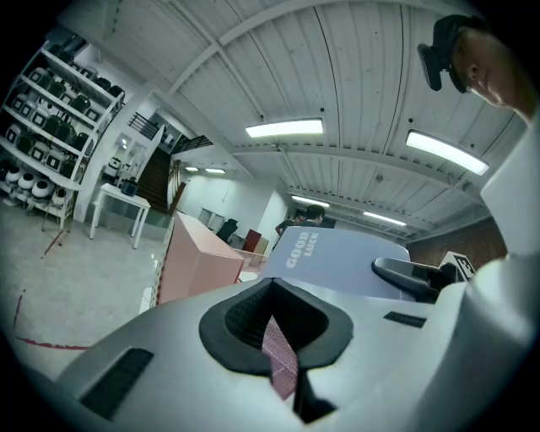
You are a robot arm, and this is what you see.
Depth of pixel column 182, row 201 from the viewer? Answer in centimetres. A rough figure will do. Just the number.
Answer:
542
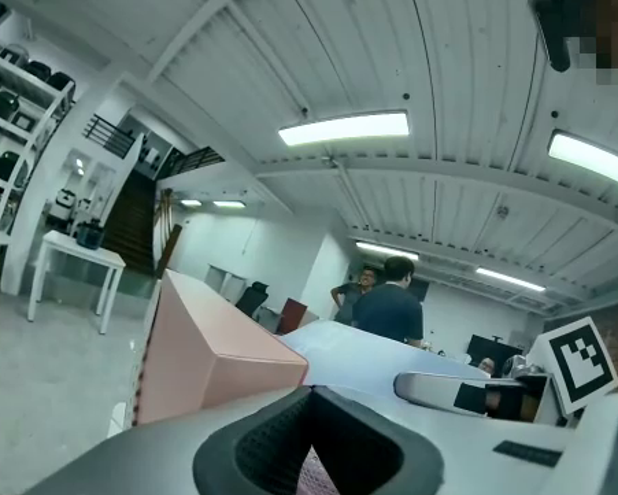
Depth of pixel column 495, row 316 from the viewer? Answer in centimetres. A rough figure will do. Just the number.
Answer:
346
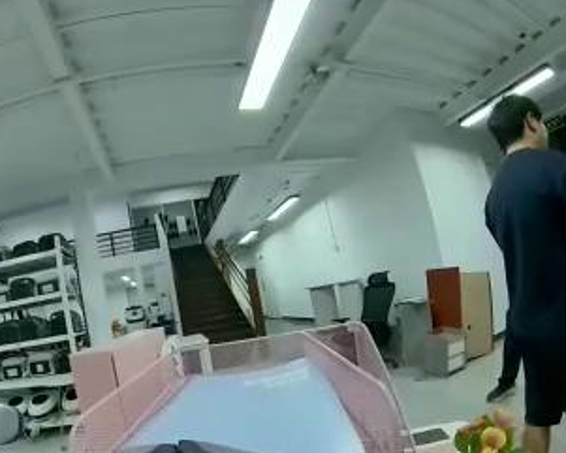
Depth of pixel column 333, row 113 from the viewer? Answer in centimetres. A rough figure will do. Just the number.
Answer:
336
